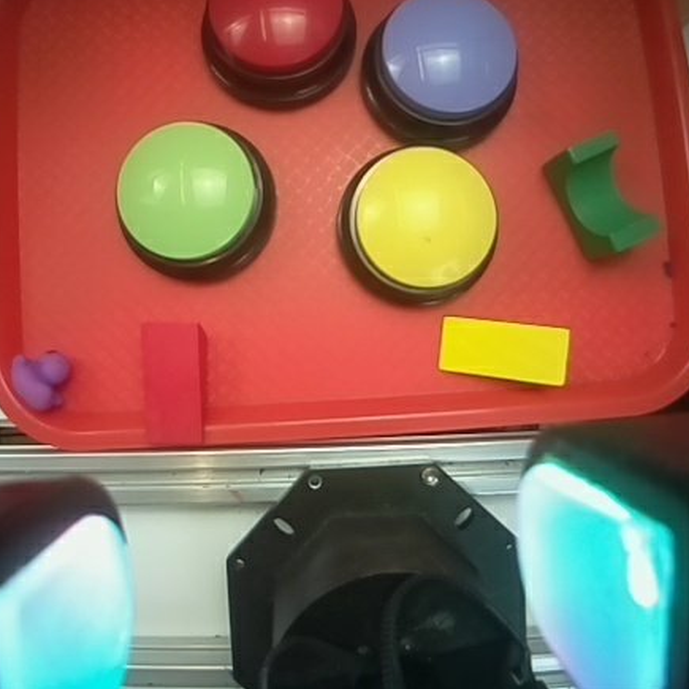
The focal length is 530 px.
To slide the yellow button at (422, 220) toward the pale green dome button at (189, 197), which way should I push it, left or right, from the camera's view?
Left
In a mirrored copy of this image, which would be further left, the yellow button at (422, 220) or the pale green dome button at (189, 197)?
The yellow button
